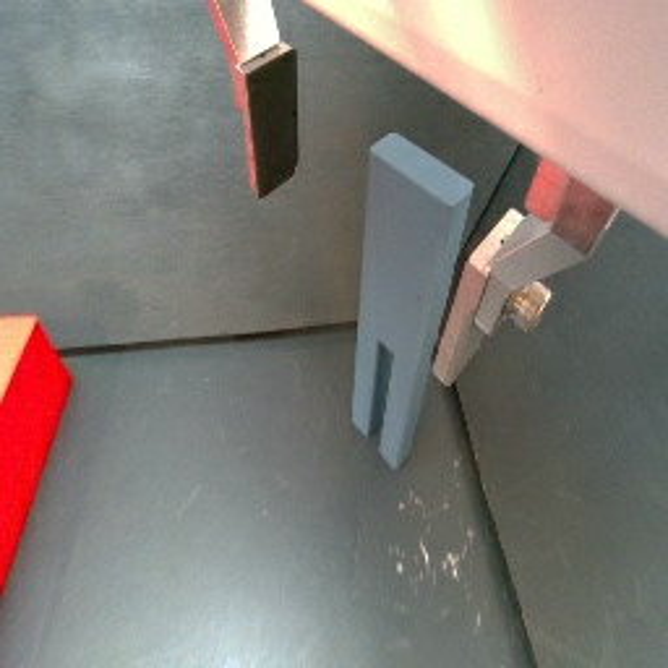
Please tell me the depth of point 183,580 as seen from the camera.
224 millimeters.
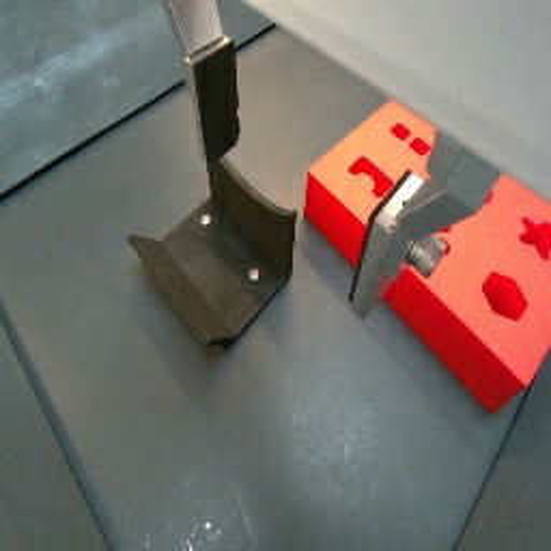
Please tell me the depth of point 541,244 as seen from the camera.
317 millimeters.
